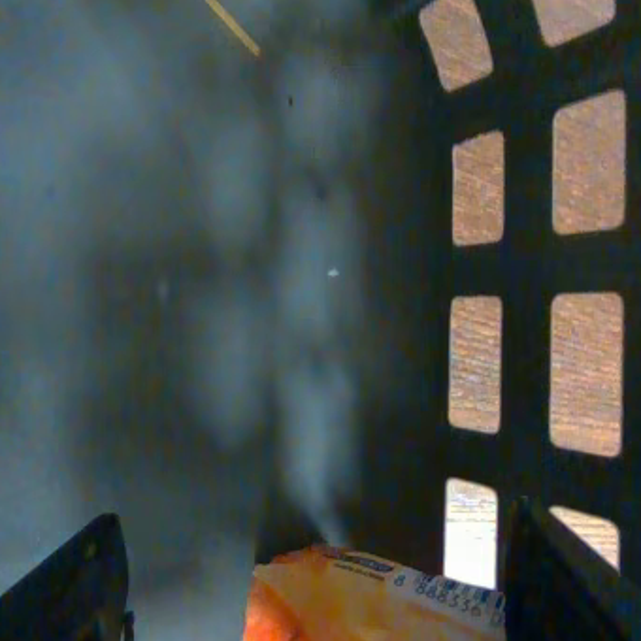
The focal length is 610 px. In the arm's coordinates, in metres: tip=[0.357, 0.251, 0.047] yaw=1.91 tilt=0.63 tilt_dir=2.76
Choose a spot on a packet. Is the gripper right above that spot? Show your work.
Packet: pixel (347, 611)
Where the gripper would land: (232, 497)
Gap right in the picture ≈ 0.009 m
Gap up in the picture ≈ -0.012 m
Picture right, in the arm's axes = (cos(yaw), sin(yaw)) = (cos(1.91), sin(1.91)) = (-0.333, 0.943)
Picture up, in the arm's axes = (-sin(yaw), cos(yaw)) = (-0.943, -0.333)
Move = gap right × picture right + gap up × picture up = 0.009 × (-0.333, 0.943) + (-0.012) × (-0.943, -0.333) = (0.008, 0.012) m
Goal = tip + move = (0.357, 0.251) + (0.008, 0.012) = (0.365, 0.263) m
Length of the move = √(0.008² + 0.012²) = 0.014 m
Lined up (within 0.02 m)? 0.014 < 0.02, so yes
